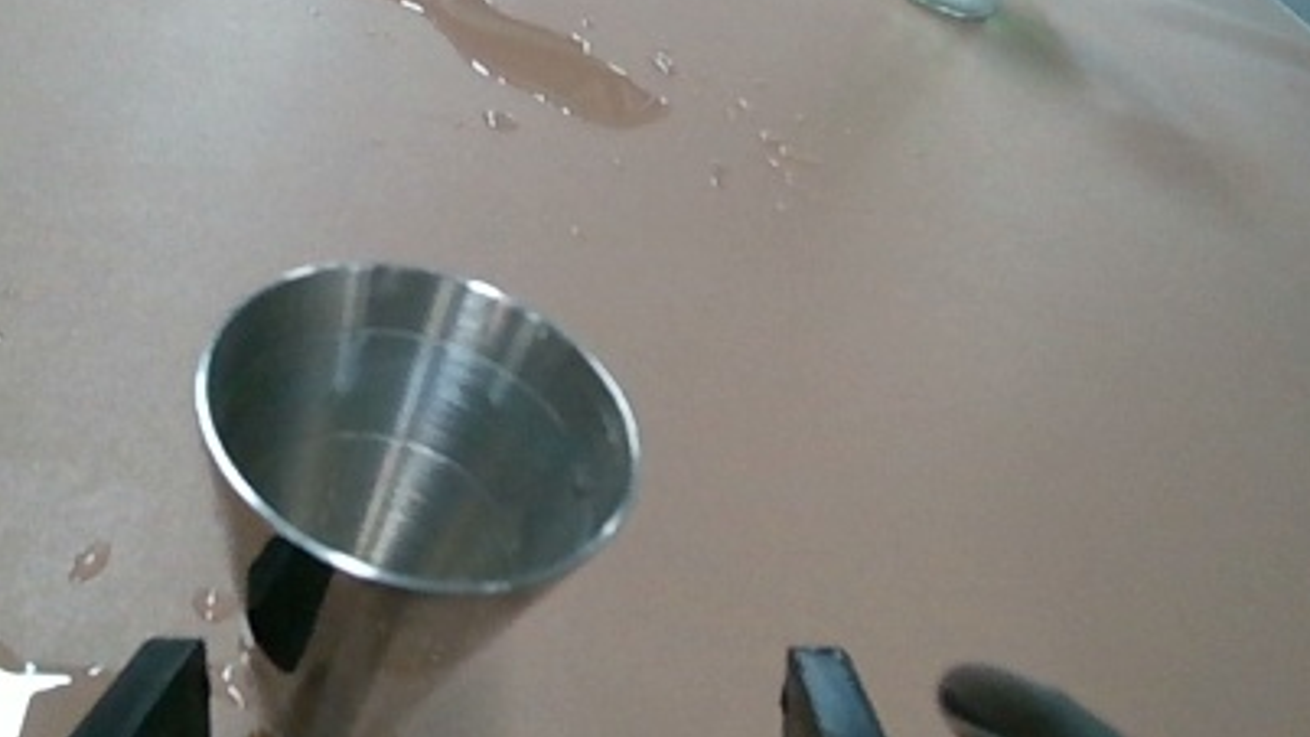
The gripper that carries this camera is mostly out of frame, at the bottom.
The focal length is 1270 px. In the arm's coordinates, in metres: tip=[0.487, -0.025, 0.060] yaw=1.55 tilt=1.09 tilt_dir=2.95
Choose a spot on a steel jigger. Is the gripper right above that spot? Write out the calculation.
Steel jigger: at (418, 438)
Going straight down, the gripper lands at: (494, 733)
Gap right in the image ≈ -0.019 m
Gap up in the image ≈ 0.017 m
Image right, in the arm's axes = (cos(yaw), sin(yaw)) = (cos(1.55), sin(1.55)) = (0.021, 1.000)
Image up, in the arm's axes = (-sin(yaw), cos(yaw)) = (-1.000, 0.021)
Move = gap right × image right + gap up × image up = -0.019 × (0.021, 1.000) + 0.017 × (-1.000, 0.021) = (-0.017, -0.019) m
Target = tip + move = (0.487, -0.025) + (-0.017, -0.019) = (0.470, -0.044) m
Distance to move = √((-0.017)² + (-0.019)²) = 0.025 m
Lined up (within 0.02 m)? 0.025 ≥ 0.02, so no
